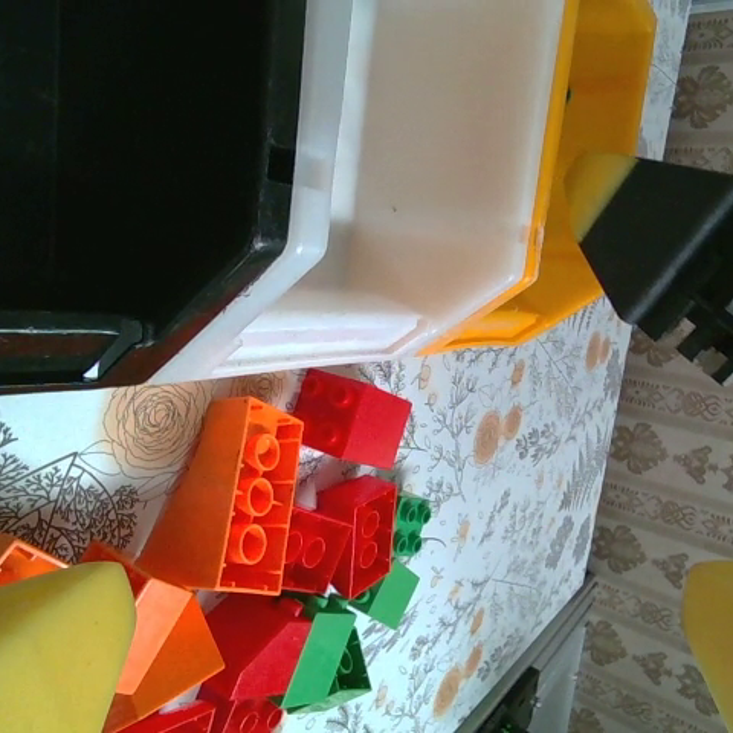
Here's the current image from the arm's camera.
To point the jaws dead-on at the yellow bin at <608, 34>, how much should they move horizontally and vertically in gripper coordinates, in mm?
95 millimeters right; 93 millimeters up

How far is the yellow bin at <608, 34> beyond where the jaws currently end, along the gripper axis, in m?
roughly 0.271 meters

